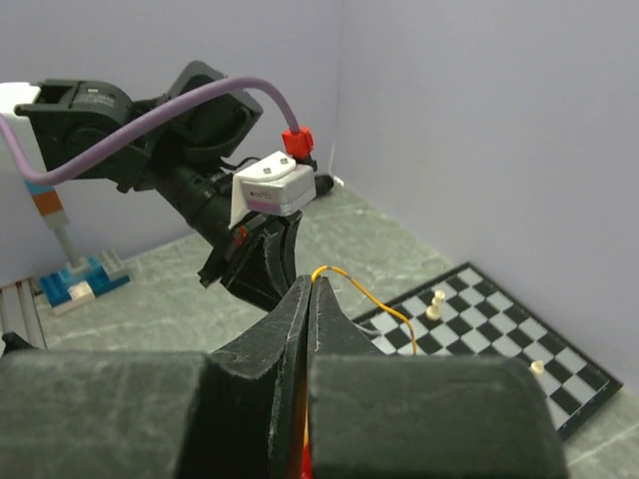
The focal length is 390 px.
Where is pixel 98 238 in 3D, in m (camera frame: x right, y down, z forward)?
(-0.446, 0.001, 0.760)

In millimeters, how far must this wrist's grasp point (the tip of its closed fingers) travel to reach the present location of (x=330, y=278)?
621

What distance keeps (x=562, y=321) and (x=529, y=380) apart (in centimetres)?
76.0

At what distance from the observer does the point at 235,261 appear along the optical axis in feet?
1.112

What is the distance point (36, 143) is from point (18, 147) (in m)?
0.013

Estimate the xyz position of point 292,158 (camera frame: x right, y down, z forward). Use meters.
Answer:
(-0.027, -0.061, 0.302)

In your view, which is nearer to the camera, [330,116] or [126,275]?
[126,275]

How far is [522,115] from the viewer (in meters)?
0.606

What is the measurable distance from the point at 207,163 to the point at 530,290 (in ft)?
2.013

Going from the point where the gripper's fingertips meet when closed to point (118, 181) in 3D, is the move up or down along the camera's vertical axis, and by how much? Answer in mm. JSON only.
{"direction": "up", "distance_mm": 64}

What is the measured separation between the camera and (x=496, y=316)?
687 millimetres

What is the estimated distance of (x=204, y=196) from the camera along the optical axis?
0.338m

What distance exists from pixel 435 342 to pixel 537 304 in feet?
0.710

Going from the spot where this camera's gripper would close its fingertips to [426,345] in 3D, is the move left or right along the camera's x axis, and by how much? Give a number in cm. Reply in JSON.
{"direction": "right", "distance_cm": 16.7}

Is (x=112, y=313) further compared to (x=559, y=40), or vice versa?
(x=112, y=313)

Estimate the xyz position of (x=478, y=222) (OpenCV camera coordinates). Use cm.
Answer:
(28.8, -2.9, 74.3)

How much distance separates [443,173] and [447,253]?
0.579 ft

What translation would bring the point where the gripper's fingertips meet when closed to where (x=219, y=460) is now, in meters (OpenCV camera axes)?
(-0.005, 0.004, -0.110)

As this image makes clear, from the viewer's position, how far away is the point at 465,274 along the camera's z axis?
0.765m

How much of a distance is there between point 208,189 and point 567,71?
51.2cm

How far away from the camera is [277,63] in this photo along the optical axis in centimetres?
80.2

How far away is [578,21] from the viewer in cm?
50.5

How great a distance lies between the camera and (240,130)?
338 mm

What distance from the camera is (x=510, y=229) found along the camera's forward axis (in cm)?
69.2

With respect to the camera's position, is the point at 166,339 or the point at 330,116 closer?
the point at 166,339

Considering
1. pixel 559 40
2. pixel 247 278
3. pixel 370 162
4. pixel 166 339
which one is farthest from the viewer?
pixel 370 162

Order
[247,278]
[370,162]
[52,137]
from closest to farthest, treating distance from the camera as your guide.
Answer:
[52,137] < [247,278] < [370,162]
